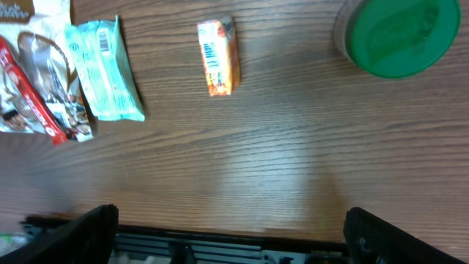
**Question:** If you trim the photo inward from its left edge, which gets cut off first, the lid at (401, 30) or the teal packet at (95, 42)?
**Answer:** the teal packet

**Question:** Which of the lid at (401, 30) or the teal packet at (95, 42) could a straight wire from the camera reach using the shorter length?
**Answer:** the lid

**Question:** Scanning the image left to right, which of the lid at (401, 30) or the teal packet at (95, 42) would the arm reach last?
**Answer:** the lid

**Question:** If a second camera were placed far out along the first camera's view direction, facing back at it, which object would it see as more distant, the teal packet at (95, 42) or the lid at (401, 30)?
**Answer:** the lid

